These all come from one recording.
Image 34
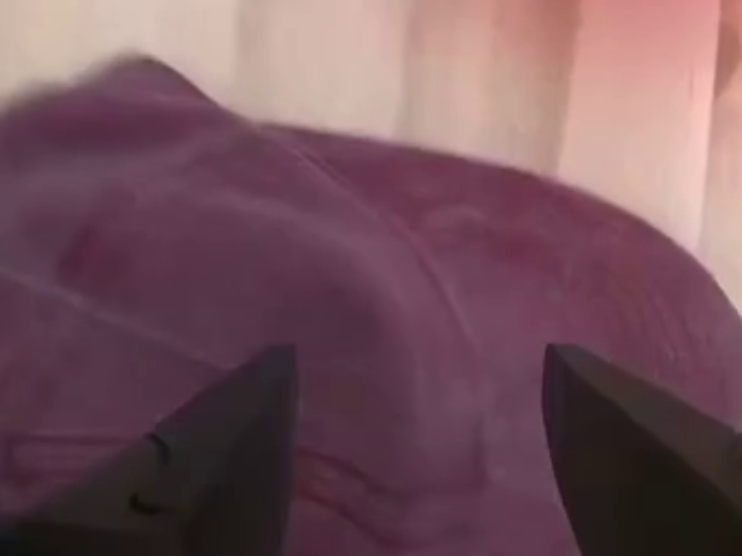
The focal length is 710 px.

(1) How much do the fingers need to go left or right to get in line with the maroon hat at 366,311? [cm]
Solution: Relative to the jaws, the side-to-side position of the maroon hat at 366,311 is 1.0 centimetres to the left.
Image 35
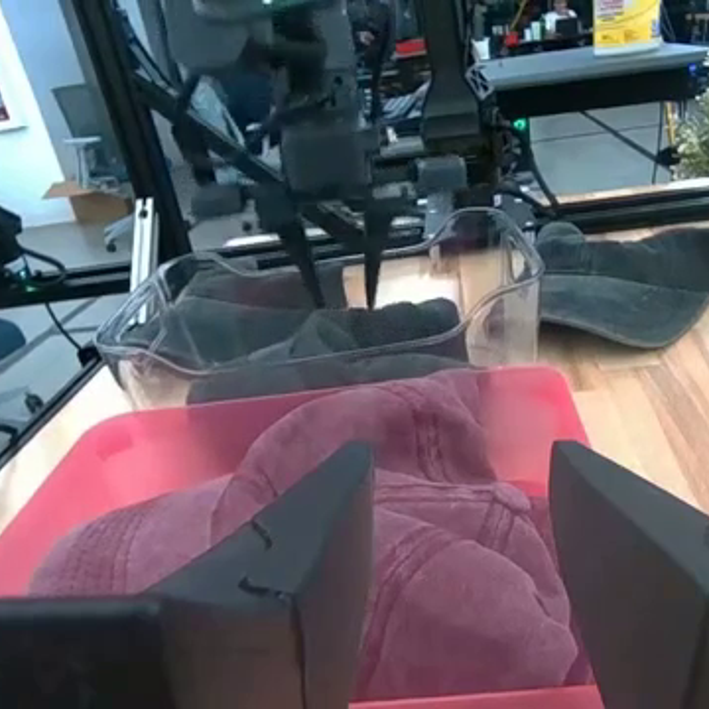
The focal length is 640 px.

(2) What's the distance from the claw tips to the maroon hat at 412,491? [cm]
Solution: Distance from the claw tips to the maroon hat at 412,491 is estimated at 13.3 centimetres.
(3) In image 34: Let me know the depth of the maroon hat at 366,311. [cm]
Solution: The estimated depth of the maroon hat at 366,311 from the camera is 17.0 centimetres.
